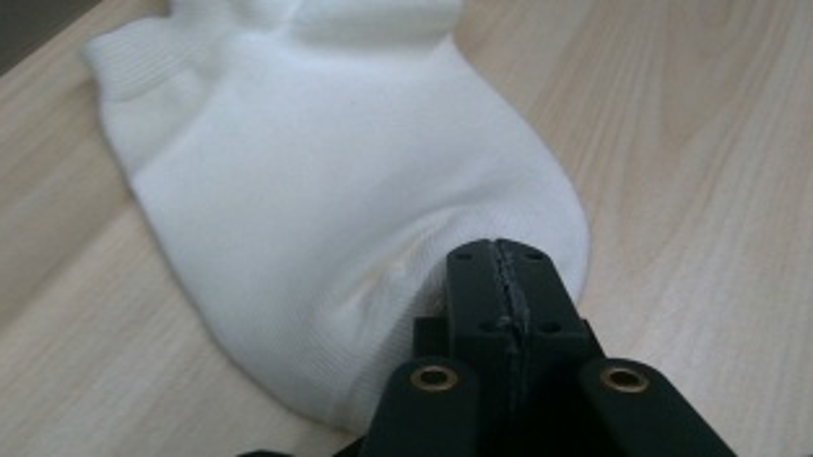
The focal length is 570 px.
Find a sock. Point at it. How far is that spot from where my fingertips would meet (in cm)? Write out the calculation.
Where the fingertips would meet: pixel (492, 286), depth ~ 11.4 cm
Sock: pixel (328, 154), depth ~ 12.7 cm
Forward = object depth - fingertip depth = 12.7 - 11.4 = 1.3 cm
Right of the fingertips ~ -3.6 cm
Down from the fingertips ~ -2.9 cm
Straight-line distance = sqrt(forward**2 + right**2 + down**2) = sqrt(1.3**2 + (-3.6)**2 + (-2.9)**2) = 4.8 cm
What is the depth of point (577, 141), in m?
0.14
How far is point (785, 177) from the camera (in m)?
0.15
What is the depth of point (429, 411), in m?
0.06
